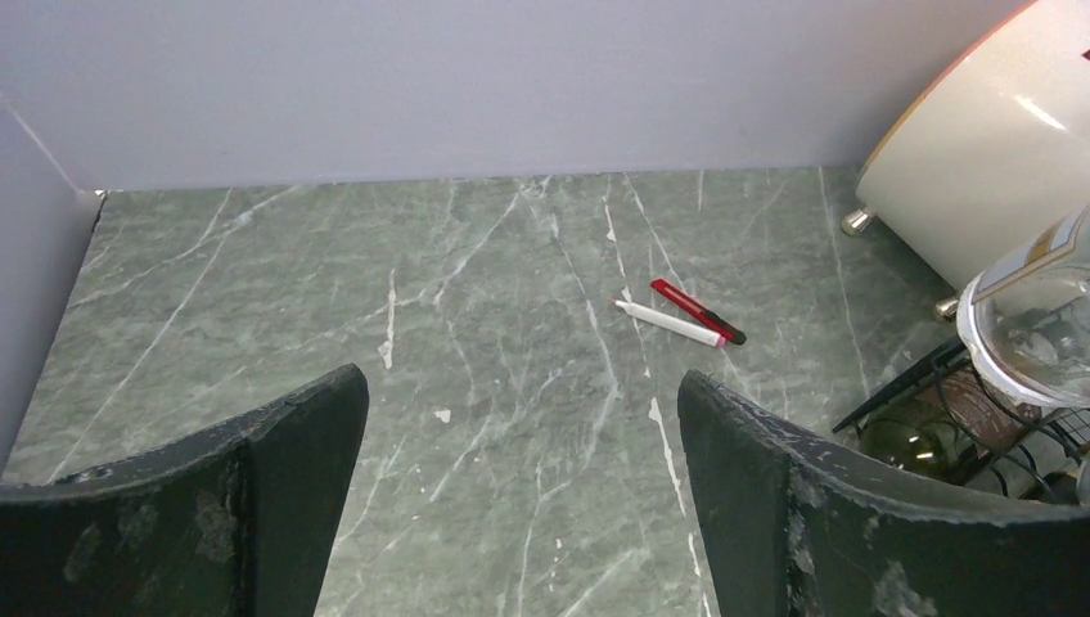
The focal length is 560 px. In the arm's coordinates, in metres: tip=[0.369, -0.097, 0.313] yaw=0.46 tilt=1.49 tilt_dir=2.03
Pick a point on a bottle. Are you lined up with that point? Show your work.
Bottle: at (1023, 307)
Where the gripper would land if lowered straight down: (497, 572)
Offset right in the image ≈ 0.282 m
Offset up in the image ≈ 0.108 m
Image right, in the arm's axes = (cos(yaw), sin(yaw)) = (cos(0.46), sin(0.46)) = (0.896, 0.444)
Image up, in the arm's axes = (-sin(yaw), cos(yaw)) = (-0.444, 0.896)
Move = offset right × image right + offset up × image up = 0.282 × (0.896, 0.444) + 0.108 × (-0.444, 0.896) = (0.205, 0.222) m
New position = tip + move = (0.369, -0.097) + (0.205, 0.222) = (0.574, 0.125) m
Length of the move = √(0.205² + 0.222²) = 0.302 m
Lined up (within 0.02 m)? 0.302 ≥ 0.02, so no
